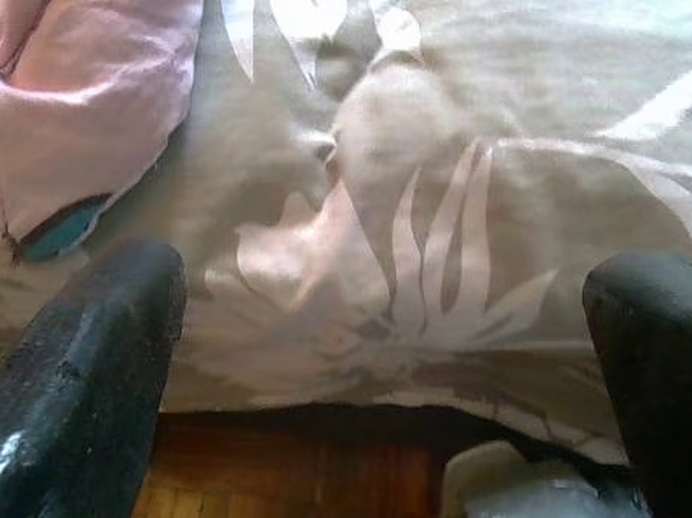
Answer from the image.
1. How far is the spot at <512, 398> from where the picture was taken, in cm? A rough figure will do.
33 centimeters.
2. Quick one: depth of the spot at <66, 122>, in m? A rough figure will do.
0.18 meters.
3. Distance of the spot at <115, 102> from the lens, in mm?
181 millimeters.
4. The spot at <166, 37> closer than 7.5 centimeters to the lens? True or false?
False.
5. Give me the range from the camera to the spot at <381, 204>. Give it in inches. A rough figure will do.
8 inches.
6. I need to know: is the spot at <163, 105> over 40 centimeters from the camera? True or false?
False.
